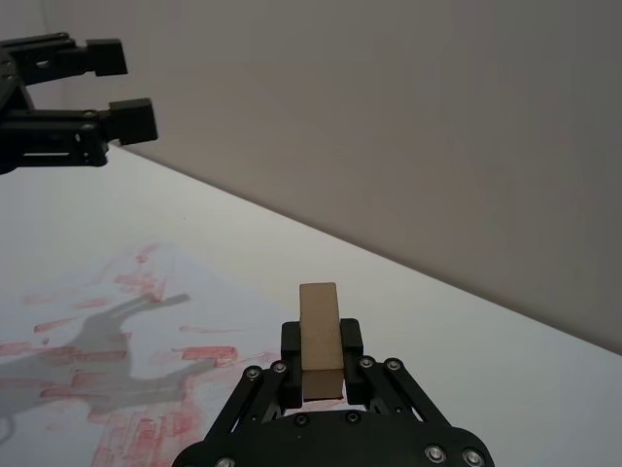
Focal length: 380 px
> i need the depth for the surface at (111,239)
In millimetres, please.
424 millimetres.
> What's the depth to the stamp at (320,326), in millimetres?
162 millimetres.
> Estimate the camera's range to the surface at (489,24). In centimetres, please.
32.1 centimetres.
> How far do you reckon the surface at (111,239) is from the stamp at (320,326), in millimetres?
348 millimetres.
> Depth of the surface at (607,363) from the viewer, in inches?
13.0 inches.
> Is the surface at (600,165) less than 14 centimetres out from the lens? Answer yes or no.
No.
